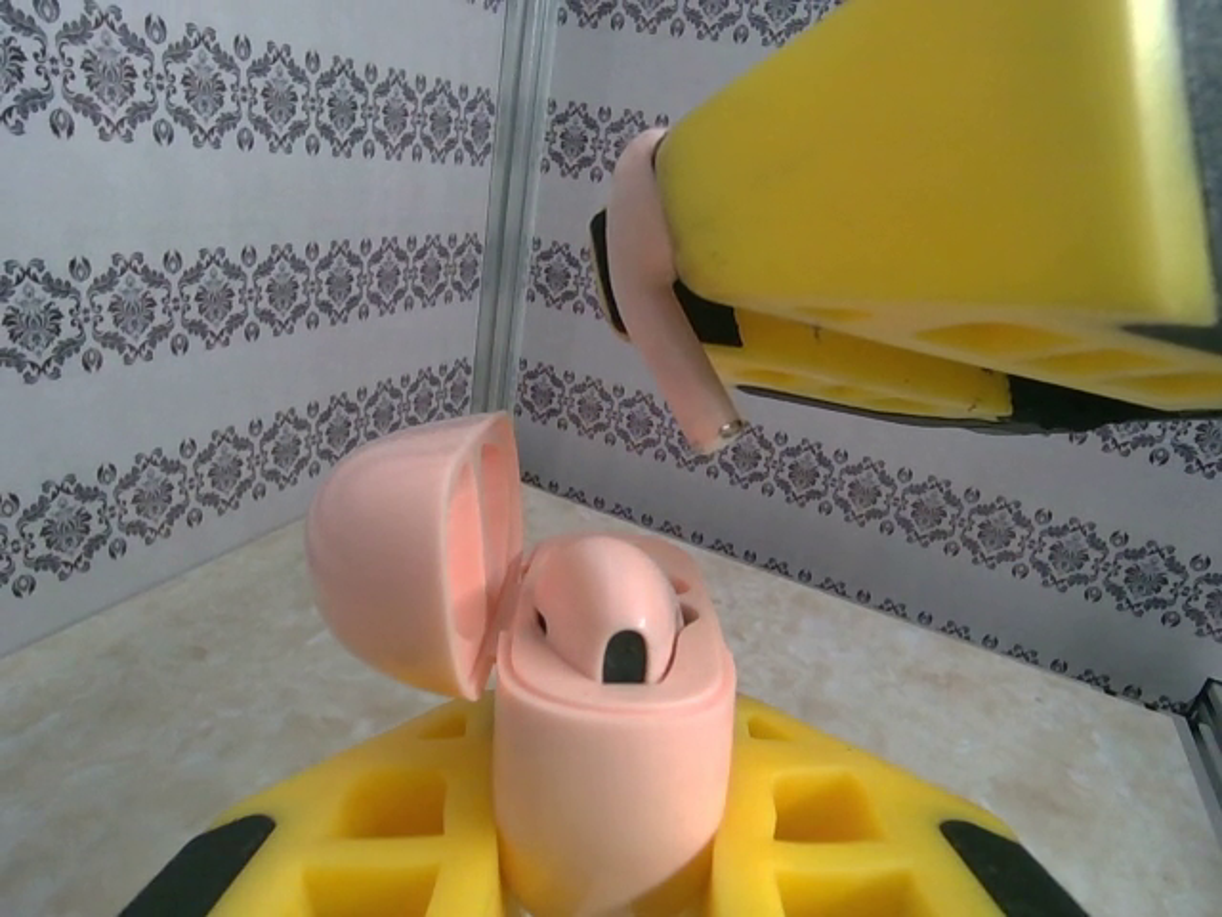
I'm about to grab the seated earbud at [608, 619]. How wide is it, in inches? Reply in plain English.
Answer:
Roughly 0.5 inches.
